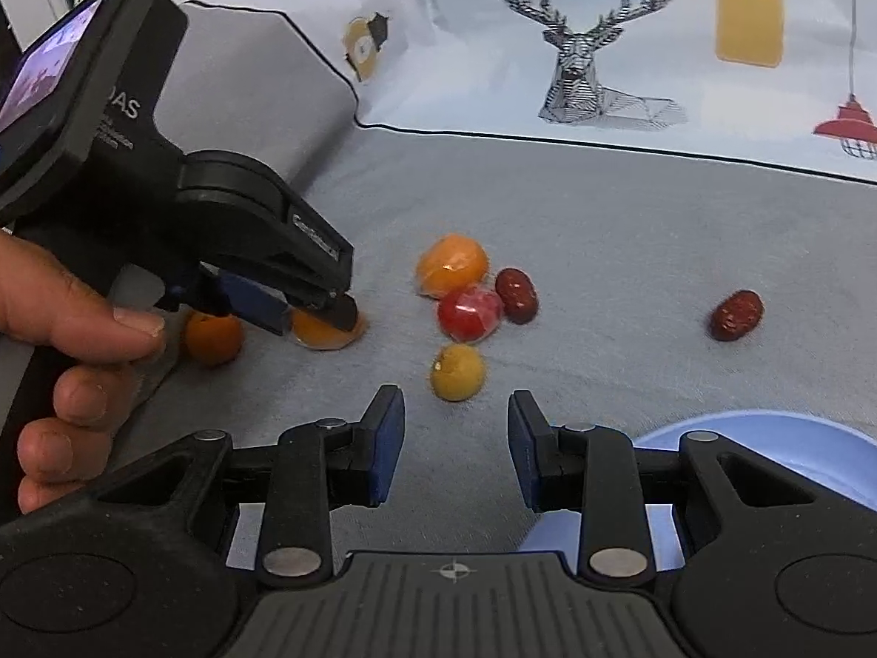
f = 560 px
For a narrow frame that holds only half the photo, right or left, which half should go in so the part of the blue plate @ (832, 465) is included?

right

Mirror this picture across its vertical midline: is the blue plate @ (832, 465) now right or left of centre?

left

